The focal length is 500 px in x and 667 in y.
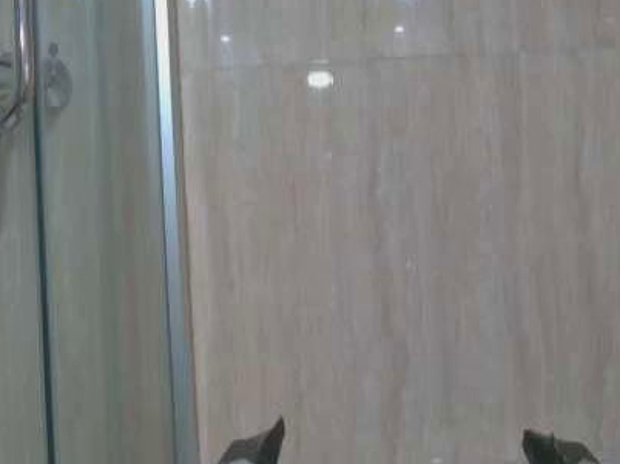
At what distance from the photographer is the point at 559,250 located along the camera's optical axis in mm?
891

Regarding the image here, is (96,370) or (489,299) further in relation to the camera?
(489,299)

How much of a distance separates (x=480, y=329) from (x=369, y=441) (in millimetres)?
254

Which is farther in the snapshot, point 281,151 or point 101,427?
point 281,151

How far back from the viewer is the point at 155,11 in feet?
3.131

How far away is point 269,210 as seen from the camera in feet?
3.096

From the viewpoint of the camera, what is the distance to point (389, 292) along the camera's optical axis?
2.961ft

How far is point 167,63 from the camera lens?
3.057 feet

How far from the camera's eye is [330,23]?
97.7cm

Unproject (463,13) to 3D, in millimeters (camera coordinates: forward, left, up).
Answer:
(963, -296, 318)

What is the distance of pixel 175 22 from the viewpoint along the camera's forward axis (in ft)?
3.233

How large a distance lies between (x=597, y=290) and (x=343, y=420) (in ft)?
1.672

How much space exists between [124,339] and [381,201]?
0.465m

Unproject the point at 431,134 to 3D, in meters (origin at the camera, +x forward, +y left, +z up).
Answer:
(0.942, -0.228, 0.138)

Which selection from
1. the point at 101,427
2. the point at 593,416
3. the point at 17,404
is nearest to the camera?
the point at 17,404

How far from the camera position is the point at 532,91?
937 mm

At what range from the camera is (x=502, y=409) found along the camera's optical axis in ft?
2.801

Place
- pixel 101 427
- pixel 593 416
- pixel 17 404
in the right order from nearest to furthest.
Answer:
pixel 17 404 < pixel 101 427 < pixel 593 416

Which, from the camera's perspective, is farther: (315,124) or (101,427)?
(315,124)

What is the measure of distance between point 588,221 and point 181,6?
0.821 m

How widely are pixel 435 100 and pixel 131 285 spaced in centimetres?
58.2

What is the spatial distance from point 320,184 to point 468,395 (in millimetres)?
398

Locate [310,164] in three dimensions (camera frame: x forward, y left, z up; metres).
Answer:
(0.950, -0.002, 0.093)
